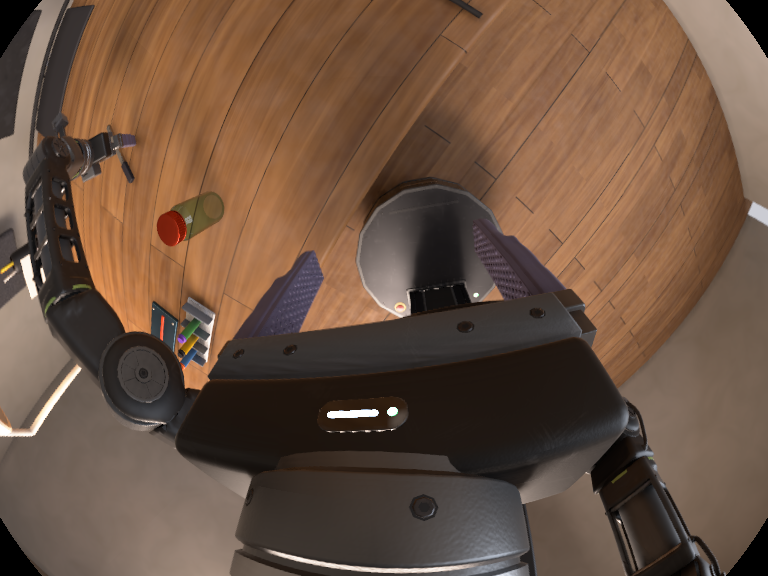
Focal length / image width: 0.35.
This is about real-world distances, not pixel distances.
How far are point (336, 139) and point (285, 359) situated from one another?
38.9 cm

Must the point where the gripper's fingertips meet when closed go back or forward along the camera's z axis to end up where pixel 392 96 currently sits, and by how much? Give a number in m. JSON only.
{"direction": "forward", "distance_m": 0.146}

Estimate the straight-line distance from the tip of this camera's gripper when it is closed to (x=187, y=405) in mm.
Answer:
242

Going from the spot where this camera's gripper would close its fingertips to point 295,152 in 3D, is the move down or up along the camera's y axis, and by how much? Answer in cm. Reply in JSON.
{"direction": "up", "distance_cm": 19.0}

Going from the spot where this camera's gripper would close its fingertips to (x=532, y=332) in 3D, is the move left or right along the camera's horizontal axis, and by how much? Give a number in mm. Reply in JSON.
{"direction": "right", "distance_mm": 30}

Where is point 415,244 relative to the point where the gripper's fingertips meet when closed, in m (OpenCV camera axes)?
(0.109, -0.134, 0.796)

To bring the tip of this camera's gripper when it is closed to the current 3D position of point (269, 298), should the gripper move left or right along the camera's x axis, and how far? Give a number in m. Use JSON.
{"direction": "left", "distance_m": 0.067}

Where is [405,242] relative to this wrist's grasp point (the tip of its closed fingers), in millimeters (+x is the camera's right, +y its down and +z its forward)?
(72, -141, 794)

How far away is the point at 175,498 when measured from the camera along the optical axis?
1.368m

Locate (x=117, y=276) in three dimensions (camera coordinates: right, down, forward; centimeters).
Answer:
(-79.4, -3.4, 52.2)

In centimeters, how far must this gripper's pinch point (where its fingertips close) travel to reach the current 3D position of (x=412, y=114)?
28.4

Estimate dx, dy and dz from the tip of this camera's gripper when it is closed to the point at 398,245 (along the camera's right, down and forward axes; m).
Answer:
(0.046, -0.130, 0.802)

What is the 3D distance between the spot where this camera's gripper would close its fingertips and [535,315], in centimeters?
12.9

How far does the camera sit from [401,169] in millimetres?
1069

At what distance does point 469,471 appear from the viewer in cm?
3.7

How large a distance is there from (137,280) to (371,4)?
32.53 inches

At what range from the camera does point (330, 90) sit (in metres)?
0.326

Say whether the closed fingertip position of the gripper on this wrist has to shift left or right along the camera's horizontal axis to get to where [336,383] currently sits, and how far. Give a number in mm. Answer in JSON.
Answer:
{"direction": "left", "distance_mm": 18}

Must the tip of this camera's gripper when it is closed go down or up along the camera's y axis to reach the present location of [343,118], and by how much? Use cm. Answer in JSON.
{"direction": "up", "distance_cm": 23.0}

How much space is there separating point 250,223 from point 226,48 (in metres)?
0.337
